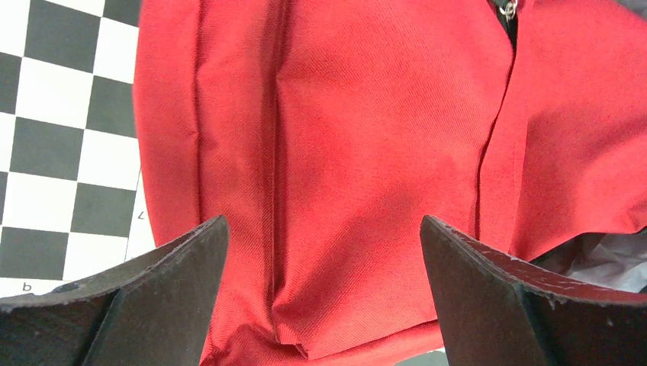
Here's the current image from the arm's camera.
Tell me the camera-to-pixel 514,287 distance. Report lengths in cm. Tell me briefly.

Approximately 7.5 centimeters.

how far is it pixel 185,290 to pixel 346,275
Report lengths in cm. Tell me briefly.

Approximately 10.5 centimeters.

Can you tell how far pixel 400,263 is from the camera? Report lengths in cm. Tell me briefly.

That's 20.5 centimeters.

